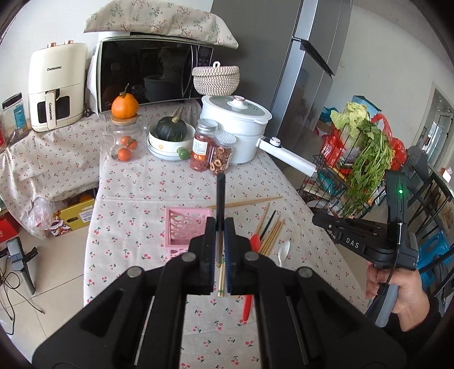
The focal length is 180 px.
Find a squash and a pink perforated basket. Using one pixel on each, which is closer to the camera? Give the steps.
Squash: pixel (171, 136), depth ≈ 49.0 cm
Pink perforated basket: pixel (184, 227), depth ≈ 30.6 cm
Comparison: 30.6 < 49.0
Closer: pink perforated basket
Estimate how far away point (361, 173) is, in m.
0.36
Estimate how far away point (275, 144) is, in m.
0.52
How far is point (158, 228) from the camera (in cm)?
34.4
